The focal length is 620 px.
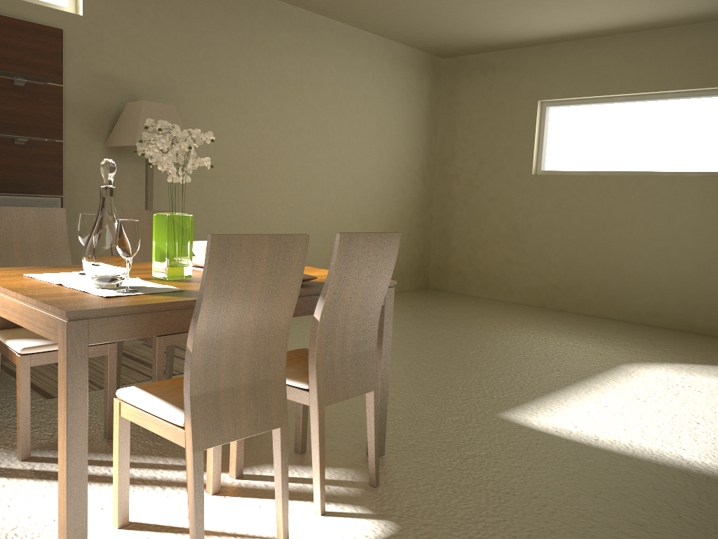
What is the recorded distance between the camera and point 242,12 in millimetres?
5702

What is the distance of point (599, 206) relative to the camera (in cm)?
673

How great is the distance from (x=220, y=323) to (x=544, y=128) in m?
6.26

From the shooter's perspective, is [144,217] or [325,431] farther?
[144,217]

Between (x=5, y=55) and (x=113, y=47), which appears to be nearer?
(x=5, y=55)

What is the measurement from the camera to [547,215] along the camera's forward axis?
7136 millimetres

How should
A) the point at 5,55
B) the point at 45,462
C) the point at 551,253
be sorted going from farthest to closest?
the point at 551,253, the point at 5,55, the point at 45,462

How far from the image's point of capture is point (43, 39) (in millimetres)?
4454

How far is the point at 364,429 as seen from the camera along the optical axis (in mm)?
3099

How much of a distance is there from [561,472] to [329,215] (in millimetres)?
4526

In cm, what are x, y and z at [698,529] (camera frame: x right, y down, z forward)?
(124, 95, 228)

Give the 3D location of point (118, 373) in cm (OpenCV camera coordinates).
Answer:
(-126, 54, 327)

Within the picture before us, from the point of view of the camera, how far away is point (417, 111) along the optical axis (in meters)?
7.73

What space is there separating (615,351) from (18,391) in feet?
14.4

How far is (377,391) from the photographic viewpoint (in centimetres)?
247

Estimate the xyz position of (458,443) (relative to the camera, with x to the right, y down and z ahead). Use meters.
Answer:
(0.48, 0.83, 2.97)

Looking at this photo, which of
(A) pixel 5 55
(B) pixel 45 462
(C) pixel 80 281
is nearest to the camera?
(C) pixel 80 281

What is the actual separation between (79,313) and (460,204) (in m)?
6.63

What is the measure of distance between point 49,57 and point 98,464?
10.7ft

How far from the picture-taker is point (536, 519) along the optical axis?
228 cm

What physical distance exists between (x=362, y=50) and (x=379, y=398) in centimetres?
513

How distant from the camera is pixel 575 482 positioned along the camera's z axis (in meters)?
2.62

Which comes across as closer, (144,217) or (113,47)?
(144,217)
